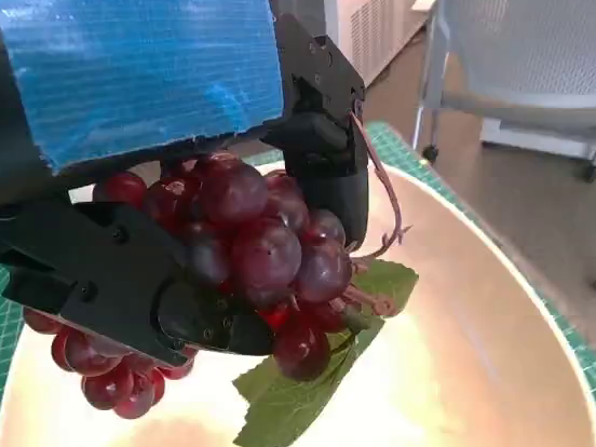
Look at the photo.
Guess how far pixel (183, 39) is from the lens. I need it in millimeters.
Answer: 64 mm
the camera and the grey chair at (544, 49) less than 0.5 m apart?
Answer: No
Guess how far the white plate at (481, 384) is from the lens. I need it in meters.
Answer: 0.210 m
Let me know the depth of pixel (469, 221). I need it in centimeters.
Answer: 23.7 cm
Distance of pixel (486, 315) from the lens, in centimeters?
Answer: 21.9 cm
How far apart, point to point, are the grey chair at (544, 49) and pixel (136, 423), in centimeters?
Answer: 106.0 cm
